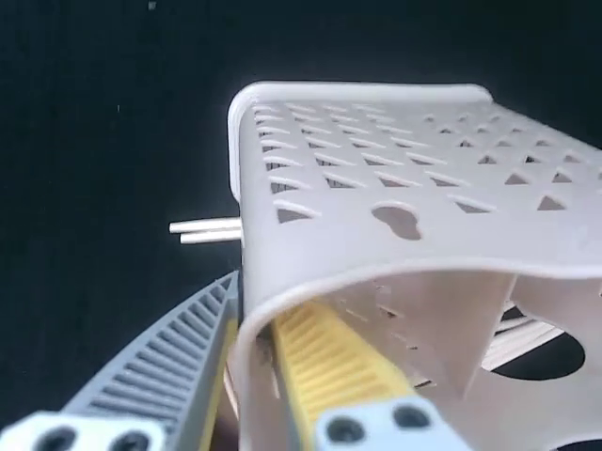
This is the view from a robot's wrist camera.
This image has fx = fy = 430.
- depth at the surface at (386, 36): 245 millimeters.
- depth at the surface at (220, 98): 241 millimeters.
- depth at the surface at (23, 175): 237 millimeters.
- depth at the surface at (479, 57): 251 millimeters.
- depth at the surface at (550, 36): 252 millimeters.
